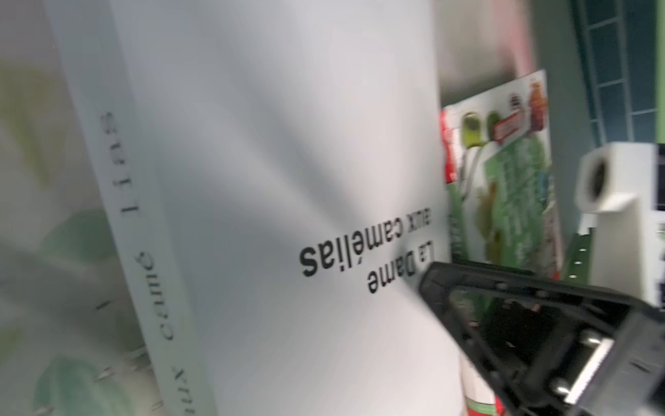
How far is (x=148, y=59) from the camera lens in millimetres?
89

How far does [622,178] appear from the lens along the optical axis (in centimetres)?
14.8

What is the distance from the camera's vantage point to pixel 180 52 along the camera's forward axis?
3.69 inches

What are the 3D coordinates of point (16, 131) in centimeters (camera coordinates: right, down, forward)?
(-8.7, -1.8, 11.6)

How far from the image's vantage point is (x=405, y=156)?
16.1 cm

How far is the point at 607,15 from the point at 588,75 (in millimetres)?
83

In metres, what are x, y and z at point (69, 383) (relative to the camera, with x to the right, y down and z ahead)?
(-0.083, 0.053, 0.116)

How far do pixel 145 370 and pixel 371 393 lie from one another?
8.7 centimetres

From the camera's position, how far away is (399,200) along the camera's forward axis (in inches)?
6.19

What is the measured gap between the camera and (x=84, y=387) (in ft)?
0.387

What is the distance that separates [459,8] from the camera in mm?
269

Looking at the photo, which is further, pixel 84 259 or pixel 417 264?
pixel 417 264

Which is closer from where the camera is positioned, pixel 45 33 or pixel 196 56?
pixel 196 56

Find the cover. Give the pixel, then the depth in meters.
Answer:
[301, 152], 0.116 meters

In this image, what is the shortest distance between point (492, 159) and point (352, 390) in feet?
0.587

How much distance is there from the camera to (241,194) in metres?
0.100

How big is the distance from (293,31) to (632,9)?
0.571 metres

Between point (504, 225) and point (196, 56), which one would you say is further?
point (504, 225)
